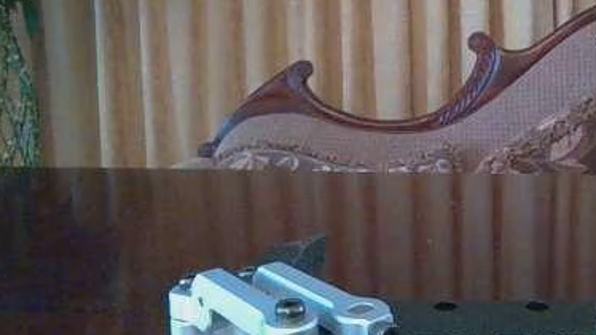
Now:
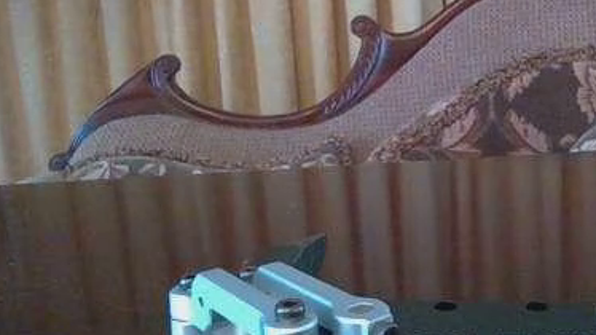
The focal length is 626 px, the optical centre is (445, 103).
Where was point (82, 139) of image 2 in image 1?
[227, 131]
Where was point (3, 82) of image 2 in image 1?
[159, 76]
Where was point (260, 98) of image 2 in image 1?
[378, 104]
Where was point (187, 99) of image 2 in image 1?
[317, 101]
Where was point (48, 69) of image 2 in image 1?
[195, 67]
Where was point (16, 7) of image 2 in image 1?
[173, 11]
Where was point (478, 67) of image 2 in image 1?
[587, 87]
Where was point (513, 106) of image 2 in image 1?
out of view
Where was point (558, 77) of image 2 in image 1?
out of view
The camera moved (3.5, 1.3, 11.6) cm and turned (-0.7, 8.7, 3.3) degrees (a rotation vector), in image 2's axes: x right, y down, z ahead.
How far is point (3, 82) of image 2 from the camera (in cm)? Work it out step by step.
In image 1: (159, 76)
Lens distortion: too large to triangulate
Depth by eye ≈ 218.8 cm
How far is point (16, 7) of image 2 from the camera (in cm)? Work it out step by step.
In image 1: (173, 11)
Lens distortion: too large to triangulate
Depth by eye ≈ 217.8 cm
